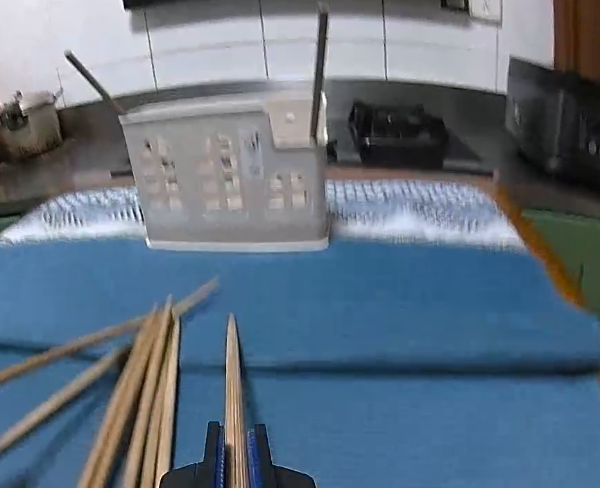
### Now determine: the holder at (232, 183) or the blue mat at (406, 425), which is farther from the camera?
I think the holder.

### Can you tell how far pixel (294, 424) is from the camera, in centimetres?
It's 23.8 centimetres away.

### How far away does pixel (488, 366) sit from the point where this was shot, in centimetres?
26.7 centimetres, roughly.

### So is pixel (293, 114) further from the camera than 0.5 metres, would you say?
No

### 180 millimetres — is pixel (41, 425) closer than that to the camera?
No

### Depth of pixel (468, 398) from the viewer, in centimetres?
It's about 25.2 centimetres away.

